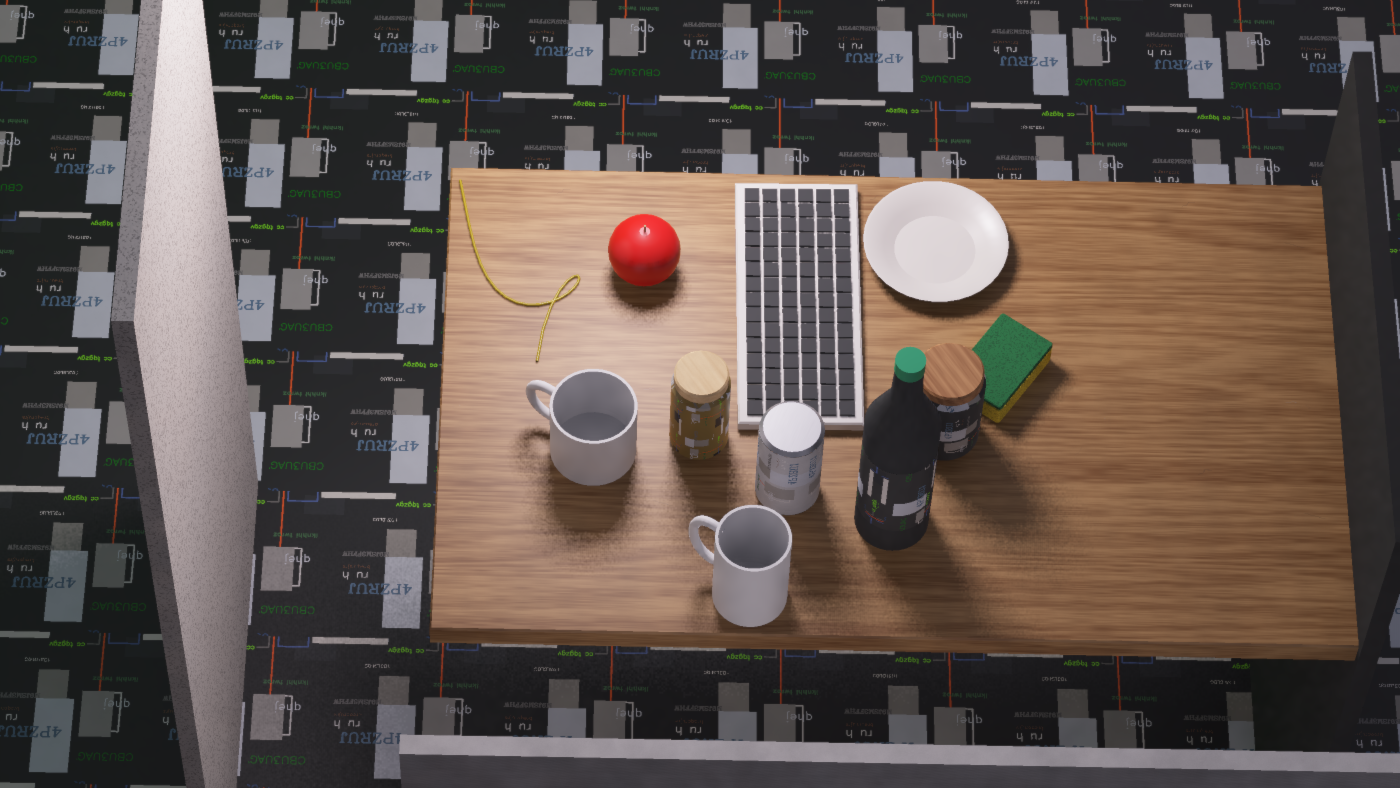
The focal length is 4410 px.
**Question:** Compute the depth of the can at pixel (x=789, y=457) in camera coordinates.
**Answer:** 4.39 metres

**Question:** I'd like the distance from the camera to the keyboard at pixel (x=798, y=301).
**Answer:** 4.61 metres

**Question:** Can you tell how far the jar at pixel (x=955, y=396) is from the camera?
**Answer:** 4.43 metres

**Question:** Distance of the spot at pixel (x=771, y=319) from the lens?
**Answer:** 4.60 metres

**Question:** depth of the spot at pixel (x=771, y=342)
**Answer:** 4.58 metres

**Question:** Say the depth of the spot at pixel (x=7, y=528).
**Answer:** 5.25 metres

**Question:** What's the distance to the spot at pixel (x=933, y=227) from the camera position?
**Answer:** 4.68 metres

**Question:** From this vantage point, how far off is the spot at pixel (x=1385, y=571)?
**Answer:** 4.28 metres

